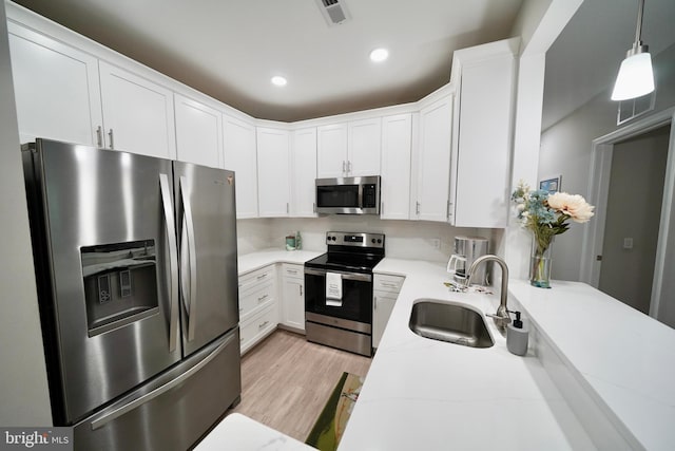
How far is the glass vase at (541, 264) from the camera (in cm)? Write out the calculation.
Edges: (533, 240), (532, 285)
Real size ≈ 26.3 cm
Apparent size = sqrt((533 - 532)^2 + (285 - 240)^2) = 45 px
Focal length ≈ 220 px
Depth = focal length * real size / apparent size = 220 * 26.3 / 45 = 128.6 cm
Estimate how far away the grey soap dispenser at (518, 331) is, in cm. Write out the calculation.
Edges: (517, 311), (517, 355)
Real size ≈ 18.8 cm
Apparent size = 355 - 311 = 44 px
Depth = focal length * real size / apparent size = 220 * 18.8 / 44 = 94.0 cm
